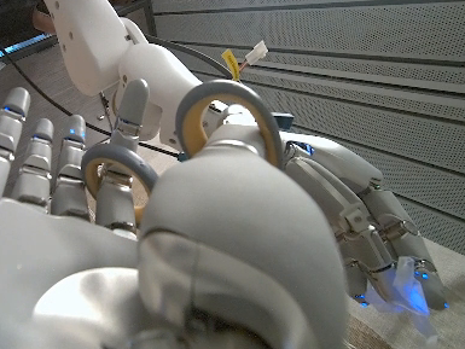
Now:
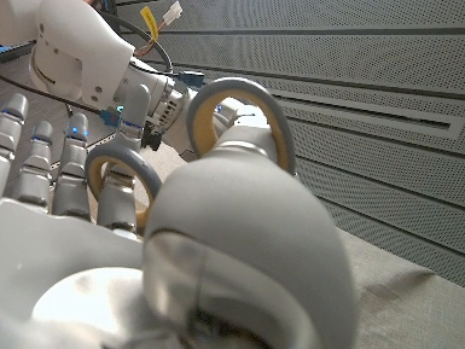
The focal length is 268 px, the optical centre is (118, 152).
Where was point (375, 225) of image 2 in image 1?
[439, 217]
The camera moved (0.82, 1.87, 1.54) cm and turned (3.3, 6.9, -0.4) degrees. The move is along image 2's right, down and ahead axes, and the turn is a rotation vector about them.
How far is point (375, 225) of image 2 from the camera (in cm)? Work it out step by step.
Match in image 1: (439, 217)
Lens distortion: small, but non-square pixels can throw off triangulation
Depth by eye ~ 126.2 cm
